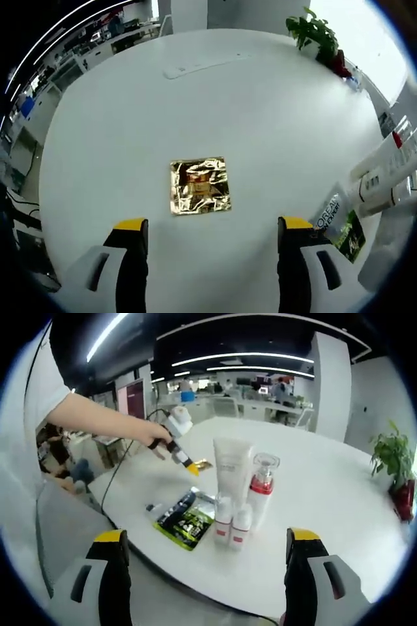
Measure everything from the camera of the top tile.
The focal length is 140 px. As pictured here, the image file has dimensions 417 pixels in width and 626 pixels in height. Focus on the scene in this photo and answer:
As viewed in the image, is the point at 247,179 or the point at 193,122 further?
the point at 193,122

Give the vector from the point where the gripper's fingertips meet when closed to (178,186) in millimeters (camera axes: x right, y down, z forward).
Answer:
(-34, -17, 21)

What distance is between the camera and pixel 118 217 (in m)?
0.12

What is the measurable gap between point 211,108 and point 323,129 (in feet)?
0.70

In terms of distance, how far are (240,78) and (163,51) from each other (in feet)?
1.07

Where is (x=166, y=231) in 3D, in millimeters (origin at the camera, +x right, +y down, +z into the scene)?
(-47, 77, 122)

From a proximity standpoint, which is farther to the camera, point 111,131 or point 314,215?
point 111,131

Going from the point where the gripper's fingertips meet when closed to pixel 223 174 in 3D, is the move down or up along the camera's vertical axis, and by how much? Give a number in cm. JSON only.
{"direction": "up", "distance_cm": 3.0}

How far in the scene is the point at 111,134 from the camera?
182 millimetres

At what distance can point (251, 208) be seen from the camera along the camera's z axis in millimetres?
135

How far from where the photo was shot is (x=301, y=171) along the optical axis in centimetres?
15.5

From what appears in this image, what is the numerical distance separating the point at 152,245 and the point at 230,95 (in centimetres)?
24.6

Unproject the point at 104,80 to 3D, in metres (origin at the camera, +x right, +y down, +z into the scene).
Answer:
(-0.342, -0.242, 0.289)

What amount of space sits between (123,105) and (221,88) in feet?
0.63

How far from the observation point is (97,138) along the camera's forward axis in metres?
0.18

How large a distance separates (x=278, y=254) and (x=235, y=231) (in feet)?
0.19

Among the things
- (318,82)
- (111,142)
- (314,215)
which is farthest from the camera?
(318,82)

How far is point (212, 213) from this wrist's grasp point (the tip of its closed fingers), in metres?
0.01

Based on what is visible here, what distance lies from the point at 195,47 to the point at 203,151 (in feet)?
1.39

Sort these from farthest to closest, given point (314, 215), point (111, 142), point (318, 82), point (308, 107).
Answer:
1. point (318, 82)
2. point (308, 107)
3. point (111, 142)
4. point (314, 215)

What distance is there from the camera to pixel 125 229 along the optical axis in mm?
74

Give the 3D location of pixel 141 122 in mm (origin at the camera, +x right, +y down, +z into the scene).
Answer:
(-111, -54, 192)

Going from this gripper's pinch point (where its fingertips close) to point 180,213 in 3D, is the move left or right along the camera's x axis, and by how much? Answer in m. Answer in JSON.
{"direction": "left", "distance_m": 0.029}

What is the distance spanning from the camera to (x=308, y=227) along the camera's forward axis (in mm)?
66

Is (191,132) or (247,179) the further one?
(191,132)

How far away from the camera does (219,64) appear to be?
0.29 meters

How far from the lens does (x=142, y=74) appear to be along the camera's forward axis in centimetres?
27.5
